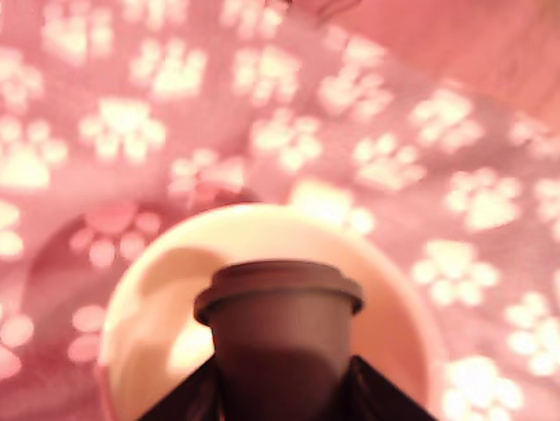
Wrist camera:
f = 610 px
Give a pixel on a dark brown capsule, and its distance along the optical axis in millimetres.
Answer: (280, 372), 110mm
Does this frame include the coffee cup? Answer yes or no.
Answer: yes
